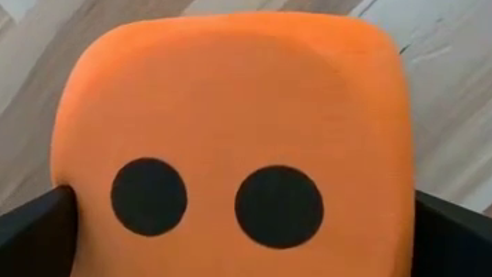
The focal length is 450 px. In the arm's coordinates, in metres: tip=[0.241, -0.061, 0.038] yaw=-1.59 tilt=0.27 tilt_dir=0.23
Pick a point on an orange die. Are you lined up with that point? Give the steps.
Orange die: at (230, 117)
Spot straight below the gripper: (234, 211)
Gap right in the image: about -0.001 m
Gap up in the image: about 0.023 m
Image right, in the arm's axes = (cos(yaw), sin(yaw)) = (cos(-1.59), sin(-1.59)) = (-0.019, -1.000)
Image up, in the arm's axes = (-sin(yaw), cos(yaw)) = (1.000, -0.019)
Move = gap right * image right + gap up * image up = -0.001 * (-0.019, -1.000) + 0.023 * (1.000, -0.019) = (0.023, 0.001) m
New position = tip + move = (0.241, -0.061) + (0.023, 0.001) = (0.264, -0.060) m
Distance to move = sqrt(0.023^2 + 0.001^2) = 0.023 m
Lined up (within 0.02 m)? 0.023 >= 0.02, so no
